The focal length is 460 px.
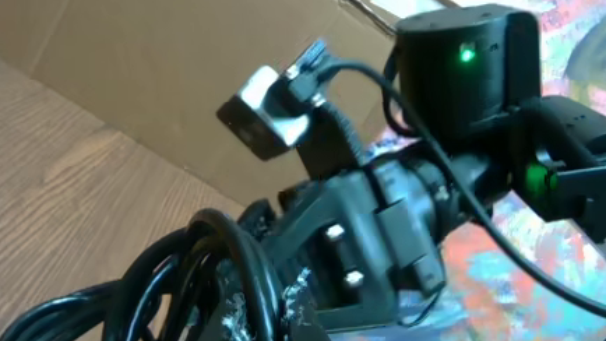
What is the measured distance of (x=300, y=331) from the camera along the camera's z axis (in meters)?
0.08

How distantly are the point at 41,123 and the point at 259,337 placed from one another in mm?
744

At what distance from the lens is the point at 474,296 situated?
107.4 centimetres

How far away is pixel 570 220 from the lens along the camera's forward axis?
10.28 inches

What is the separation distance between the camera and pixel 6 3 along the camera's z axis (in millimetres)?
740

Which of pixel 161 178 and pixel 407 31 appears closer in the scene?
pixel 407 31

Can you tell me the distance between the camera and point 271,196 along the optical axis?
92.6 centimetres

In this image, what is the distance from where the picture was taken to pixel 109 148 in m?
0.77

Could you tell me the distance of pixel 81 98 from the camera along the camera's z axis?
2.674ft

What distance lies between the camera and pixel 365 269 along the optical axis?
7.74 inches

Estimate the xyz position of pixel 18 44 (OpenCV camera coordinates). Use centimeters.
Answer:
(-50.8, -22.5, 76.8)

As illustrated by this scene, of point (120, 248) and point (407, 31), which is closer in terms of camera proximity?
point (407, 31)

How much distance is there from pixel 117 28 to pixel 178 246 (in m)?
0.74

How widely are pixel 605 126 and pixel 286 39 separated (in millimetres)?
618

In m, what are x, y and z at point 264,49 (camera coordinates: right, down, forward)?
(-0.070, -0.217, 0.807)

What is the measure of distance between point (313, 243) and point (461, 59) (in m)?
0.12

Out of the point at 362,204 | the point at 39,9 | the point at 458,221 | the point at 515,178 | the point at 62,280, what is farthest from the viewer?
the point at 39,9

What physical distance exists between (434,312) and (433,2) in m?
0.69

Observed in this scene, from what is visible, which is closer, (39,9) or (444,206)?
(444,206)

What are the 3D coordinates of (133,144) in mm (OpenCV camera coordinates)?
(-319, -49, 833)

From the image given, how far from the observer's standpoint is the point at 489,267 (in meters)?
1.05

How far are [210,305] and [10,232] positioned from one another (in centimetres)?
47.1

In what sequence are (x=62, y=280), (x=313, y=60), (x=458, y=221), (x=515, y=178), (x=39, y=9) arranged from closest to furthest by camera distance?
1. (x=313, y=60)
2. (x=458, y=221)
3. (x=515, y=178)
4. (x=62, y=280)
5. (x=39, y=9)
